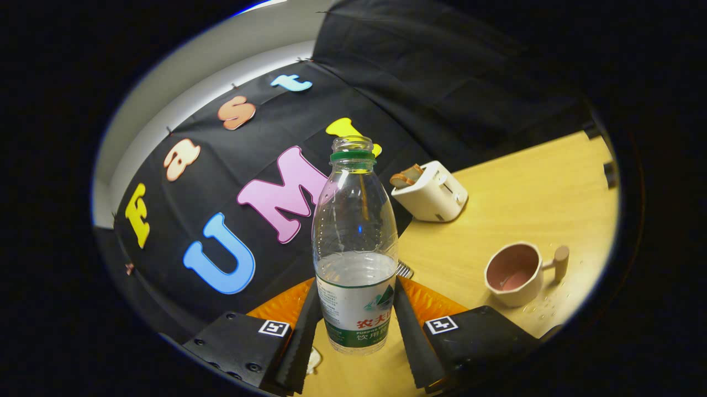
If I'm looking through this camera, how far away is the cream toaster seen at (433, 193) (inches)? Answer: Its depth is about 18.0 inches.
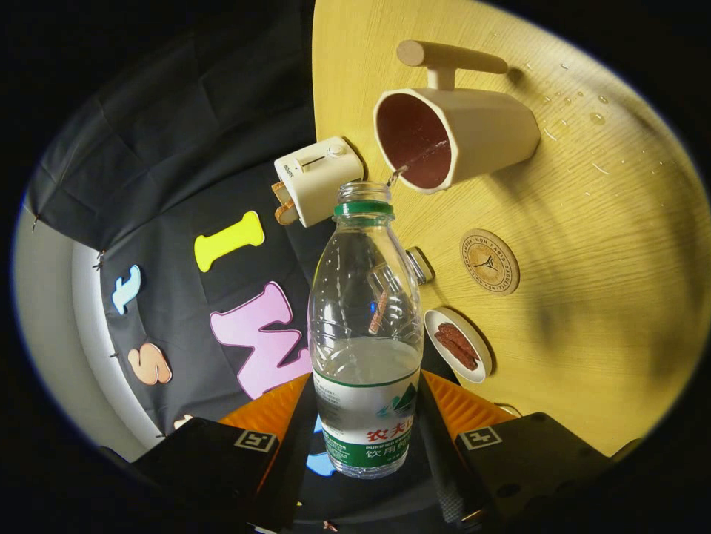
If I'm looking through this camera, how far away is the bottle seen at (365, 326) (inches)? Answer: Its depth is about 3.9 inches.
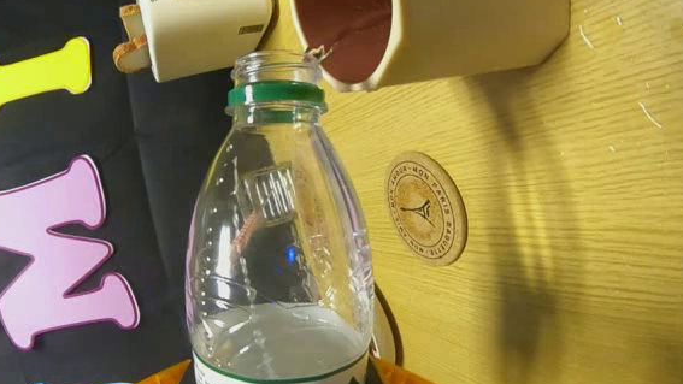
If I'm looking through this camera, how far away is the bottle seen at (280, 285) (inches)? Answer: Its depth is about 3.9 inches.
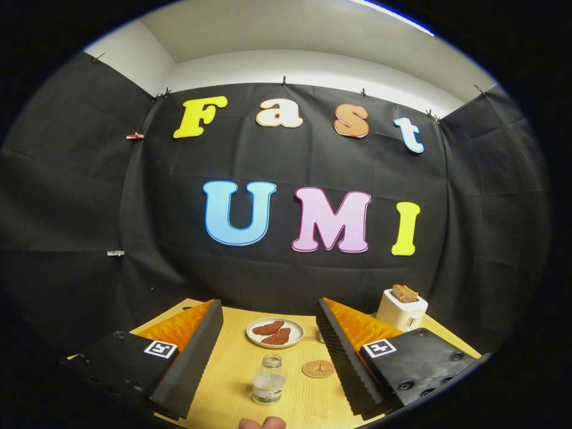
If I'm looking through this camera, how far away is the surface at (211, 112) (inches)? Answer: Its depth is about 33.3 inches.
